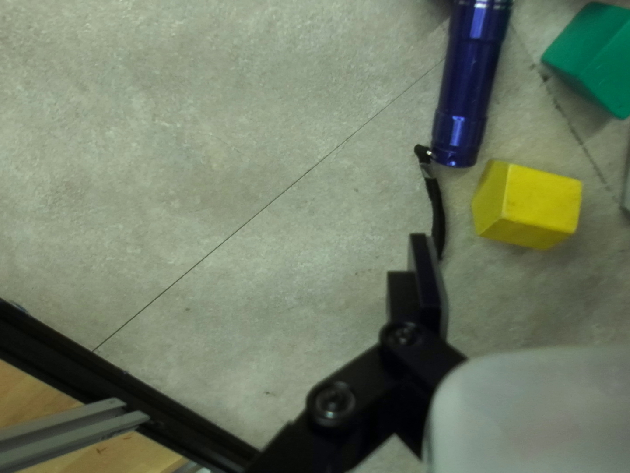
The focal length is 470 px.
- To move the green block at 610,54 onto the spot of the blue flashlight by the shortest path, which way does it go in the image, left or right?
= left
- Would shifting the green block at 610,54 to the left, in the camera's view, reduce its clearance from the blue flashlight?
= yes
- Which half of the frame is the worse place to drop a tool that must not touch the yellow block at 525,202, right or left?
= right
